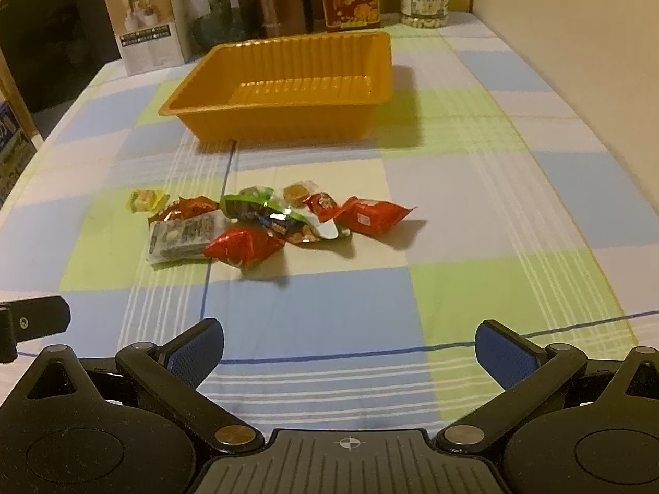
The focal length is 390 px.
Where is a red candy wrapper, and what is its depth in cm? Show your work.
Position in the image: (369, 217)
Edge pixels: (368, 235), (377, 200)
Span in pixels = sqrt((377 - 368)**2 + (235 - 200)**2) = 36 px
Real span ~ 3.0 cm
Distance = focal length * real span / span in pixels = 390 * 3.0 / 36 = 32.5 cm
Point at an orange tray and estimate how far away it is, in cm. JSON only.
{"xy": [302, 88], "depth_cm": 54.0}
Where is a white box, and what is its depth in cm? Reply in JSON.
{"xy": [148, 8], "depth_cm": 55.9}
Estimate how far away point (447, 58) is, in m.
0.59
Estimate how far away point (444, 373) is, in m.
0.25
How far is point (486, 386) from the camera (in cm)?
24.2
